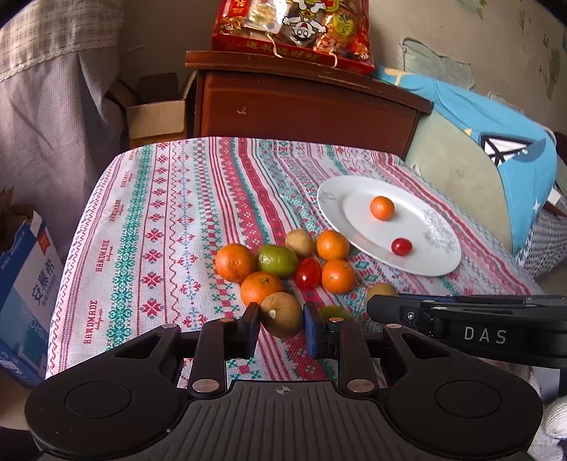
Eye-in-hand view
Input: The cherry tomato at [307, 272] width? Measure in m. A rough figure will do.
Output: 0.02
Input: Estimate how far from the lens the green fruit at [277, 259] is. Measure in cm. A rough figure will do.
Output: 21
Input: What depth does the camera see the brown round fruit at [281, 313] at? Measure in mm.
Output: 141
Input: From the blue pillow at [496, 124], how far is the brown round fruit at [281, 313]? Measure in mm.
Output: 490
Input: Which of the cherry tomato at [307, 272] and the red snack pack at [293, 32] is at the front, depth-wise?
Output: cherry tomato
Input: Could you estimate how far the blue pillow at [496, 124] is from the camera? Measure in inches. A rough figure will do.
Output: 13
